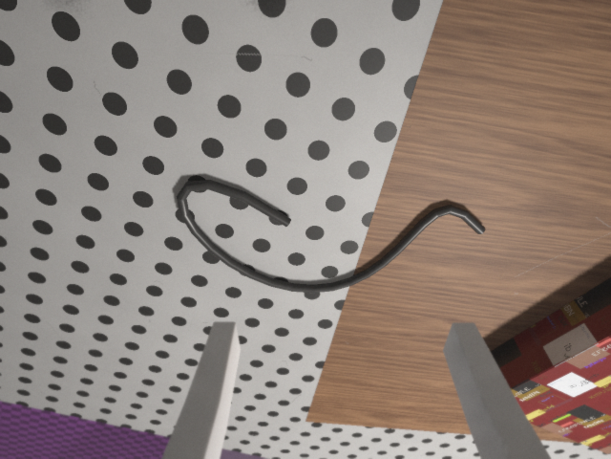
Would the tool's pointing direction hit within 1.2 centimetres of the point at (368,135)? Return a boolean. -> false
Left or right of the gripper: the point at (293,163)? -> left
L/R offset to the point at (564,163) from the tips? (Unit: cm) -> 12.1 to the right
